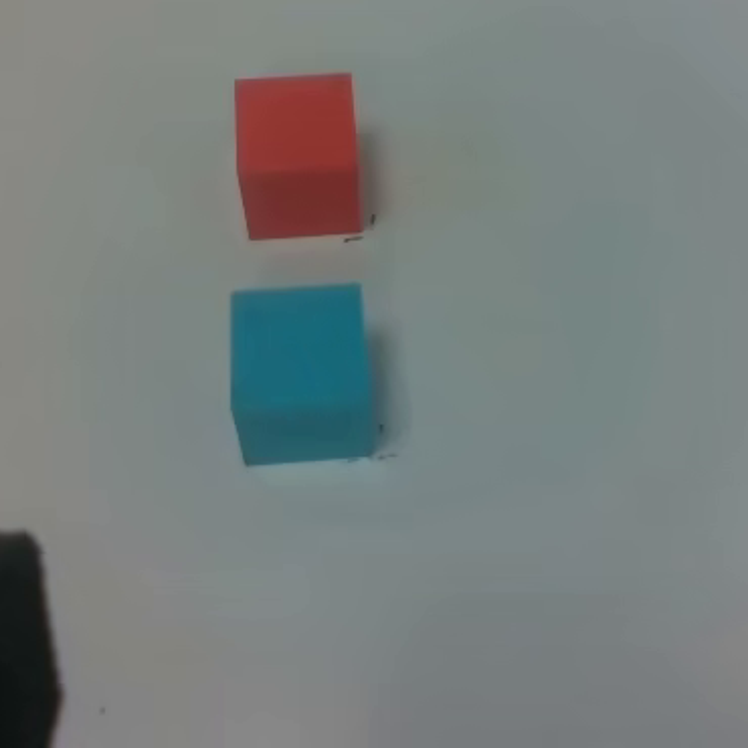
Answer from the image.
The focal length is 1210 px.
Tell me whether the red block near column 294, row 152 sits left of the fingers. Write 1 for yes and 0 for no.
1
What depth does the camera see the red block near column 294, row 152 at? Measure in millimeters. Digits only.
402
